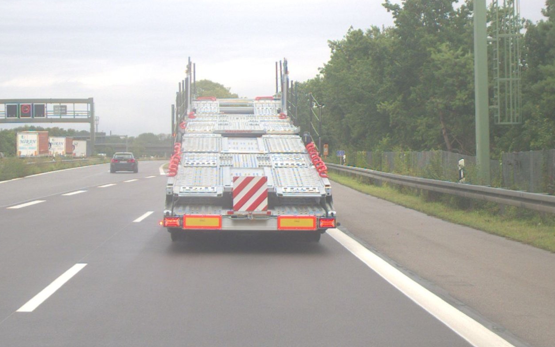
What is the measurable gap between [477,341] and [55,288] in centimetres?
562

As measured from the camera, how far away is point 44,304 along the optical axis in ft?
47.7

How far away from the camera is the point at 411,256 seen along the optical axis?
21.4 meters

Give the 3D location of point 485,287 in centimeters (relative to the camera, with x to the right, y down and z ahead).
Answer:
(229, 125, 1676)

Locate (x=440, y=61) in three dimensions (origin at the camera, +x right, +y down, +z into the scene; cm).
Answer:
(859, -590, 8015)

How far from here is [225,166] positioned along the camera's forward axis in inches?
963

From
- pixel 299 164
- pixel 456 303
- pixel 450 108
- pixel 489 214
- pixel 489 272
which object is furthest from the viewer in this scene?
pixel 450 108

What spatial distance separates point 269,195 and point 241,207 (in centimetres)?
43

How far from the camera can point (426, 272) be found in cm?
1894

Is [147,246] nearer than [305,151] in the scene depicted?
Yes

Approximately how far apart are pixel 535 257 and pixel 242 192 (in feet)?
13.9

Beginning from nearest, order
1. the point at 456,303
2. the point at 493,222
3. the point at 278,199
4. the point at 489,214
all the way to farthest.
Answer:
the point at 456,303 → the point at 278,199 → the point at 493,222 → the point at 489,214

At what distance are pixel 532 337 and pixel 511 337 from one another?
7.2 inches

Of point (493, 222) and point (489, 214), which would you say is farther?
point (489, 214)

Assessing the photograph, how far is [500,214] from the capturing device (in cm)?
3276

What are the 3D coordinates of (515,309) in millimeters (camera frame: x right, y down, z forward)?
(2261, 1281, 14424)

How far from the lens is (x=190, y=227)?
21239mm

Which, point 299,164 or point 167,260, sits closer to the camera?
point 167,260

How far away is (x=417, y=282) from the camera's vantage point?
17452 mm

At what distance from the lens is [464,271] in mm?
19006

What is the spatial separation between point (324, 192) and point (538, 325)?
840cm

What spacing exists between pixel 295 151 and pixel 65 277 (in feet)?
31.0

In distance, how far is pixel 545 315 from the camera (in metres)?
14.1
